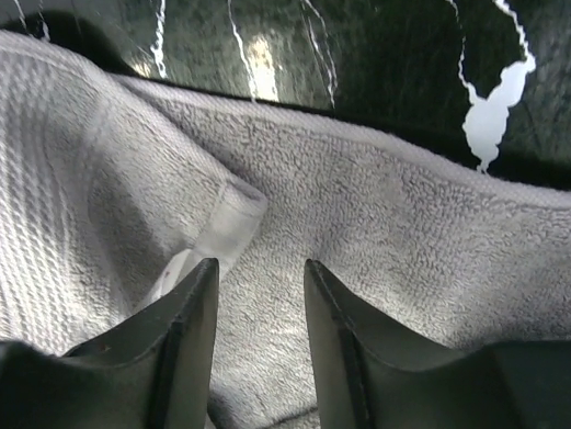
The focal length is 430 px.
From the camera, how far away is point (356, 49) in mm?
119

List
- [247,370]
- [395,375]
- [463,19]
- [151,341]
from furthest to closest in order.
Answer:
[247,370]
[463,19]
[151,341]
[395,375]

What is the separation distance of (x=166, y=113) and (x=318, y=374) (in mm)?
96

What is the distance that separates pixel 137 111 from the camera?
0.14 metres

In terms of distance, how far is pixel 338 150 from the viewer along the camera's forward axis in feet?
0.44

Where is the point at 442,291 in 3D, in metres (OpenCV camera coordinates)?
(0.053, 0.026, 0.147)

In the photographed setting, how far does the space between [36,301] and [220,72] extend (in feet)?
0.36

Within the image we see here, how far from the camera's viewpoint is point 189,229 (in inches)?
6.50

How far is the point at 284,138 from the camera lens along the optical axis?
0.14 meters

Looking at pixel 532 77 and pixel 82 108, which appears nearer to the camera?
pixel 532 77

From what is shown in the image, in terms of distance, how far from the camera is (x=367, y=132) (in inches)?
5.07

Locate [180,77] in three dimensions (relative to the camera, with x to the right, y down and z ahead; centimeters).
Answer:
(-3.4, -4.5, 13.8)

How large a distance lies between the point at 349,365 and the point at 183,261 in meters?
0.11

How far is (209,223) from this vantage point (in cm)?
15.9

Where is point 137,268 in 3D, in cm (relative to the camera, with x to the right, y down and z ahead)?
(-6.2, 2.2, 17.7)

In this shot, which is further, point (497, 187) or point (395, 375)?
point (497, 187)

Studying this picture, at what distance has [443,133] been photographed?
0.12 meters

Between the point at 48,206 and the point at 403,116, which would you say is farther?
the point at 48,206

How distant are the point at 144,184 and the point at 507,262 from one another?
0.13 meters

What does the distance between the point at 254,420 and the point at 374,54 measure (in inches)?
7.07

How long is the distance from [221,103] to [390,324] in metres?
0.09

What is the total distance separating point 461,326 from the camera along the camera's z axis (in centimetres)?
15.1

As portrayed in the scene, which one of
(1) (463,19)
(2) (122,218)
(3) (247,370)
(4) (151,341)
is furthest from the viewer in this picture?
(3) (247,370)
